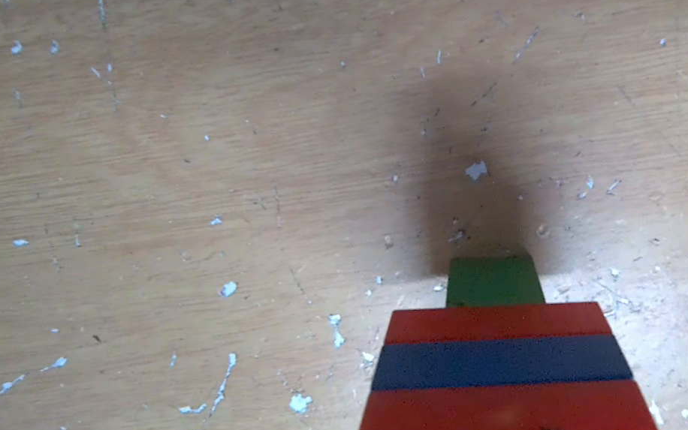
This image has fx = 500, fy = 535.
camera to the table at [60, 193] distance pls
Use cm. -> 21.2
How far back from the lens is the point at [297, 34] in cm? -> 17.7
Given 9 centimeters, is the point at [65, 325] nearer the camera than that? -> no
